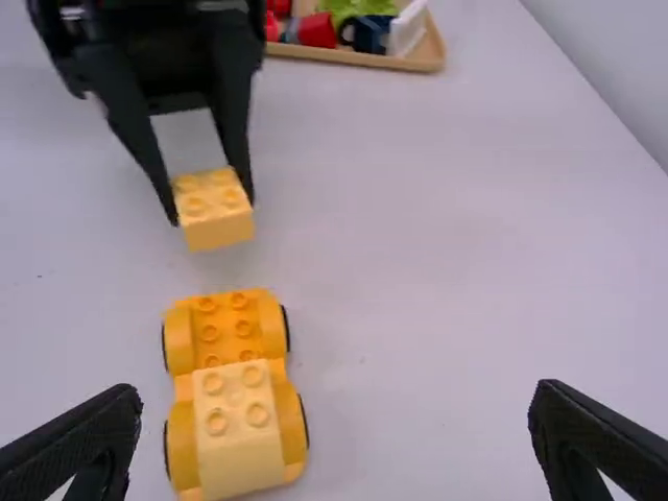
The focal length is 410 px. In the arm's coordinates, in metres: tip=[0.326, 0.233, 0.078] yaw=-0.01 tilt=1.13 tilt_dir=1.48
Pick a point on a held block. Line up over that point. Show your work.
Held block: at (213, 211)
Spot straight below the gripper: (300, 480)
Offset right in the picture ≈ -0.049 m
Offset up in the picture ≈ 0.098 m
Picture right, in the arm's axes = (cos(yaw), sin(yaw)) = (cos(-0.01), sin(-0.01)) = (1.000, -0.010)
Picture up, in the arm's axes = (-sin(yaw), cos(yaw)) = (0.010, 1.000)
Move = offset right · picture right + offset up · picture up = -0.049 · (1.000, -0.010) + 0.098 · (0.010, 1.000) = (-0.048, 0.098) m
Target = tip + move = (0.326, 0.233) + (-0.048, 0.098) = (0.278, 0.331) m
Distance to move = √((-0.048)² + 0.098²) = 0.109 m
Lined up before the move (within 0.02 m)? 0.109 ≥ 0.02, so no
